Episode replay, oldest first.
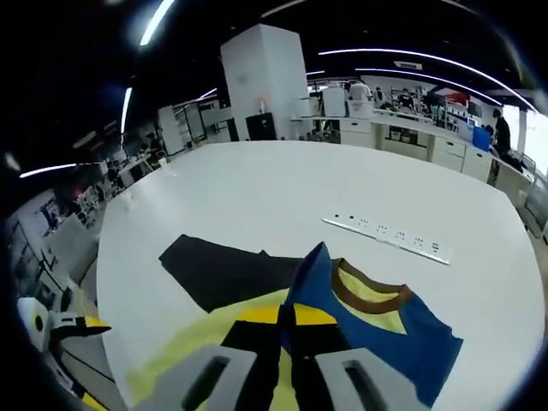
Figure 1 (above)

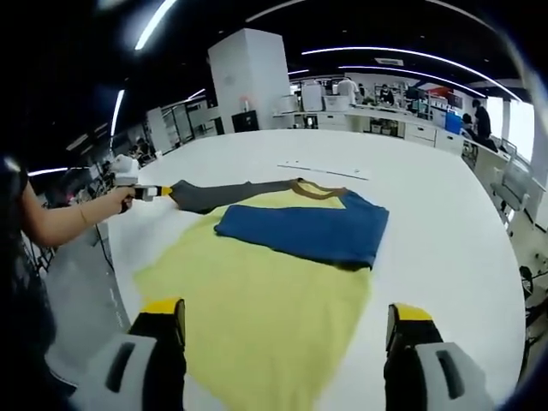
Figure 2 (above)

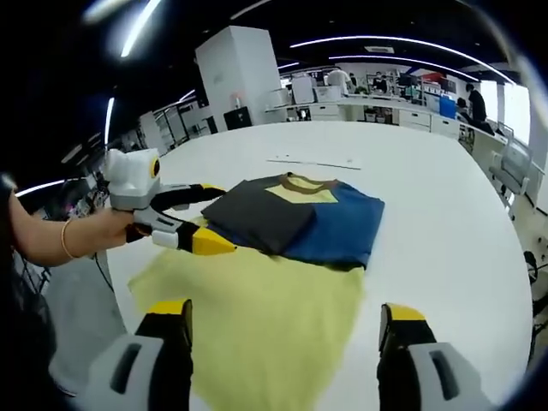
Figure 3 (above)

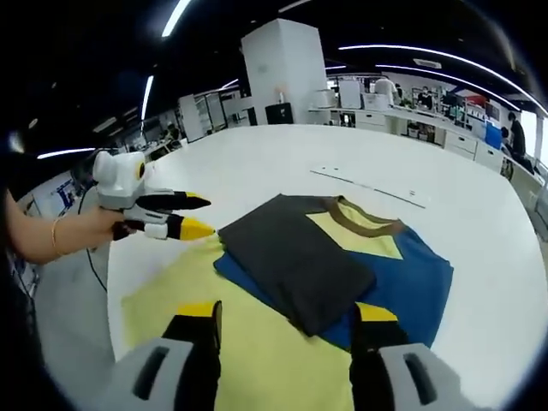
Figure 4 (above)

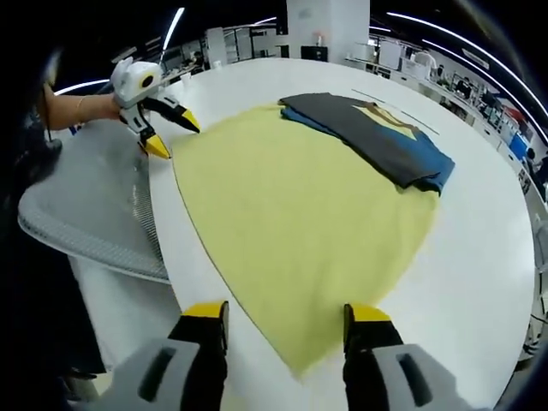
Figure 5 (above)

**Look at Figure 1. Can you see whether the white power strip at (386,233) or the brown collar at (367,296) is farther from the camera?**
the white power strip

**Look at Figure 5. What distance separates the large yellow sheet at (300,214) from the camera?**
around 16 cm

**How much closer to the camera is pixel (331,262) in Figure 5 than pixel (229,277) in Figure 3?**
10 cm

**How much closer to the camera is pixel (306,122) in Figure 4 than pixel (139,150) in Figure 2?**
163 cm

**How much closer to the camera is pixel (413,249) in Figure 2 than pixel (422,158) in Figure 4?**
23 cm

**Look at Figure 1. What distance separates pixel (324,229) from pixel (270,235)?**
around 11 cm

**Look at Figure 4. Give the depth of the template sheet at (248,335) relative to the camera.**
around 16 cm

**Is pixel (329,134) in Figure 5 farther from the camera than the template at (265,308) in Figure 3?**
yep

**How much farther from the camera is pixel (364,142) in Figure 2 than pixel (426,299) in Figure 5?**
61 cm

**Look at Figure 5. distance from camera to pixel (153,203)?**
around 18 cm

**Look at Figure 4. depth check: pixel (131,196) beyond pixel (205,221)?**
nope

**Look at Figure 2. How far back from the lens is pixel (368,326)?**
around 16 cm

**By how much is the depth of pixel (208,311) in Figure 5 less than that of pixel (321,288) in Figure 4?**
10 cm

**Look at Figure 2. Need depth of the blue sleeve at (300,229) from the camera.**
around 30 cm

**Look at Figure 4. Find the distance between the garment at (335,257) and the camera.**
around 22 cm

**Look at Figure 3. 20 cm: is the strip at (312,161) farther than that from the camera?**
yep

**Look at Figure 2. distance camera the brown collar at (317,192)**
around 40 cm

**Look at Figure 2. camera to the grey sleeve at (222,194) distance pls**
around 46 cm

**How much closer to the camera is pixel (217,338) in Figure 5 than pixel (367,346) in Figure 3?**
7 cm

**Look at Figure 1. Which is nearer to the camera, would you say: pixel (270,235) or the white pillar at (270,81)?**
pixel (270,235)

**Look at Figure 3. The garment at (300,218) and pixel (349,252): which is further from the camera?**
the garment at (300,218)

